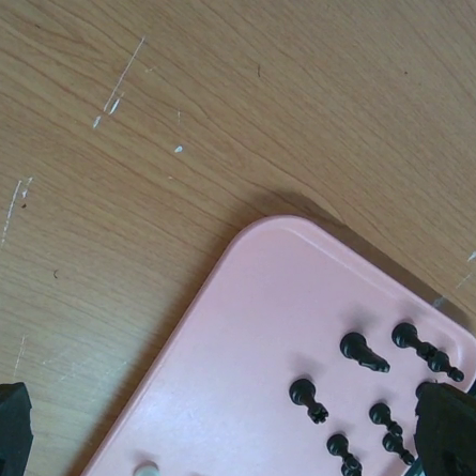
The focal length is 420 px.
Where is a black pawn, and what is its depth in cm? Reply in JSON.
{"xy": [302, 390], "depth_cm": 26.6}
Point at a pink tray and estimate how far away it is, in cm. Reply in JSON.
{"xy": [211, 414], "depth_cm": 25.9}
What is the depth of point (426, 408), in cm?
9.0
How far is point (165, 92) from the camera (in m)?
0.197
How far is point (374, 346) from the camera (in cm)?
27.9
